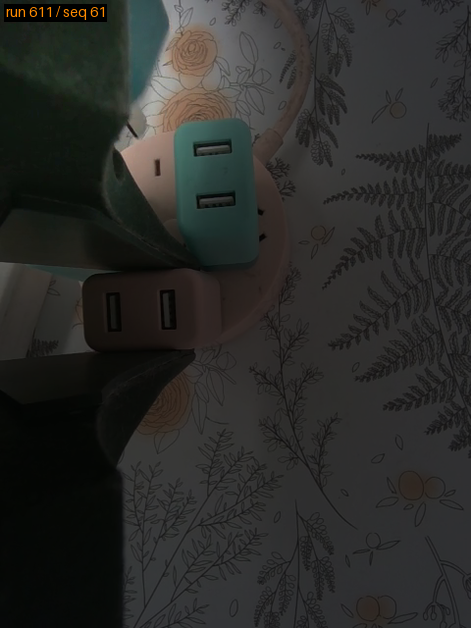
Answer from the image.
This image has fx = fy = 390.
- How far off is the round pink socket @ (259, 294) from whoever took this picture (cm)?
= 16.4
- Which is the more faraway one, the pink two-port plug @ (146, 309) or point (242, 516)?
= point (242, 516)
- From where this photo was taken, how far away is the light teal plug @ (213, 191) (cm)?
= 12.3
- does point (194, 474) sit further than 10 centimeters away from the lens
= yes
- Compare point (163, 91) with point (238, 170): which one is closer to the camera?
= point (238, 170)
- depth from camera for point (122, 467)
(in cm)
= 19.6
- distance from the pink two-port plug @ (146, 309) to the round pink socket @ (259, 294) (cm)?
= 5.7
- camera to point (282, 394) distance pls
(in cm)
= 18.7
